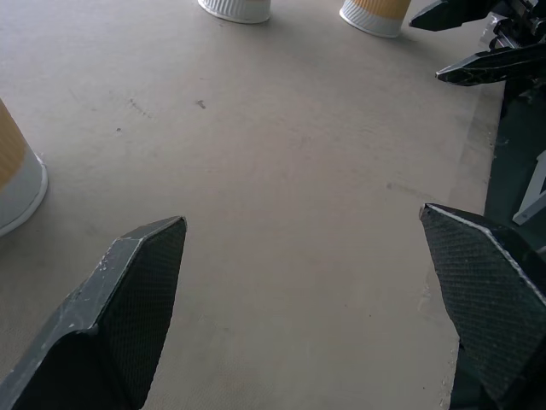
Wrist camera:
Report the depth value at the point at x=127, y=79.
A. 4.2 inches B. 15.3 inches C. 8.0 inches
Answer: C
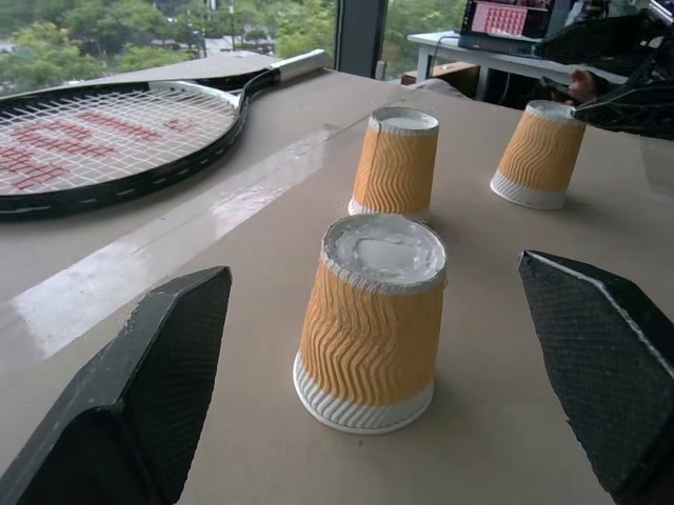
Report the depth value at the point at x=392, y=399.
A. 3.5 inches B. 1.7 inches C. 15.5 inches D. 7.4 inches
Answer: D
